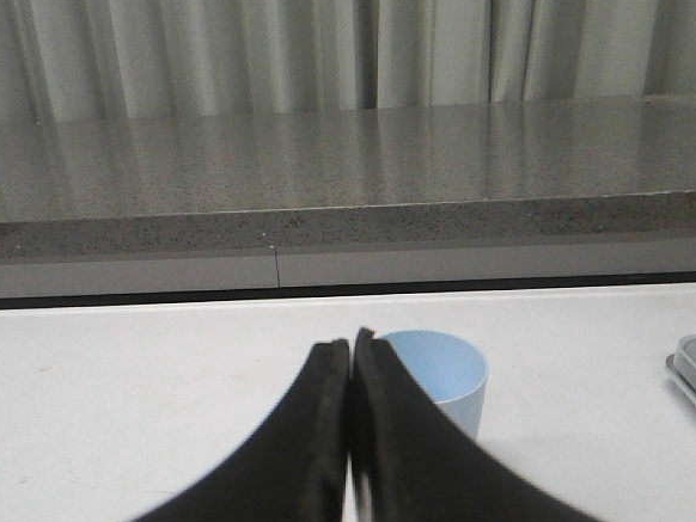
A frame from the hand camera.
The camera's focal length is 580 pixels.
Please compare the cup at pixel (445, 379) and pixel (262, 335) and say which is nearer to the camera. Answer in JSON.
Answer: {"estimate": "cup at pixel (445, 379)"}
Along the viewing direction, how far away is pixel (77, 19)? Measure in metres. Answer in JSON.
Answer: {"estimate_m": 1.103}
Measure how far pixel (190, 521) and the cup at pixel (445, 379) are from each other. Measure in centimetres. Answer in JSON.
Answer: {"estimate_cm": 31.8}
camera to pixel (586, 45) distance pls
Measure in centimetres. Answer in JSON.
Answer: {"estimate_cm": 112.4}
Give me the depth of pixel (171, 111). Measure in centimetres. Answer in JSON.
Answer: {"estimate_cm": 117.0}
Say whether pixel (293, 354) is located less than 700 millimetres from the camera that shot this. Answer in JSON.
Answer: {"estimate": true}
